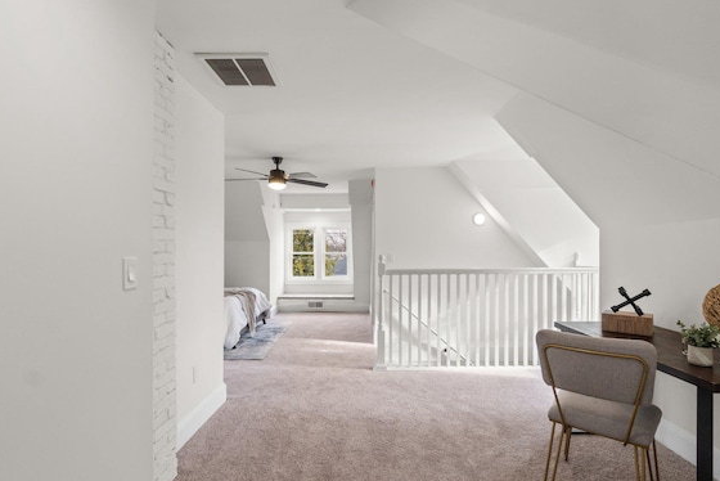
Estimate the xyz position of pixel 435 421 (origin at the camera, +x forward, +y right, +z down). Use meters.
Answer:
(3.20, 0.56, 1.35)

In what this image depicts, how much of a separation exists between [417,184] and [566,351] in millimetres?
4204

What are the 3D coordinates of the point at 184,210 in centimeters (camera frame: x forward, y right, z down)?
(285, -114, -20)

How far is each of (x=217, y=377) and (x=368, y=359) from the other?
6.54 feet

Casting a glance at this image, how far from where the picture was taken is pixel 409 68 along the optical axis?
2823mm

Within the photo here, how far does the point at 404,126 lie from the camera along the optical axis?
162 inches

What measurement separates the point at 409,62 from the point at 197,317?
2225 mm

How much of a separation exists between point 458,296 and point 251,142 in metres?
2.77

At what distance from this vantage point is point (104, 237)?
5.30ft

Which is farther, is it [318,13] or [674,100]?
[318,13]

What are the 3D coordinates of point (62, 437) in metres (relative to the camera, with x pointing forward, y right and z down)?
(1.38, -0.94, 0.63)

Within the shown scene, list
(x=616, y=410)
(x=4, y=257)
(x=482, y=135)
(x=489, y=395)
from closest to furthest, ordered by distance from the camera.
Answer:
(x=4, y=257) < (x=616, y=410) < (x=489, y=395) < (x=482, y=135)

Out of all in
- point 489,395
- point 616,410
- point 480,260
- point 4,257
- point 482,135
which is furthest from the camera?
point 480,260

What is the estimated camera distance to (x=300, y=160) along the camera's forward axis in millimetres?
5658

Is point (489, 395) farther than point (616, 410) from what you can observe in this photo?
Yes

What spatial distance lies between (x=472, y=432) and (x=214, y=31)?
118 inches

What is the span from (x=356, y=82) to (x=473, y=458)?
2.57 m

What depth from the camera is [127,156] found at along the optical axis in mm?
1786

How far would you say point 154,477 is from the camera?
2.21 m

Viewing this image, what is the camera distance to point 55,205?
1354mm

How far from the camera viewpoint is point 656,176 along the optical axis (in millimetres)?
2525

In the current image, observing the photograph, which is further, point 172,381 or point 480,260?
point 480,260

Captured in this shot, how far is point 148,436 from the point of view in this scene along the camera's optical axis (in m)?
1.94
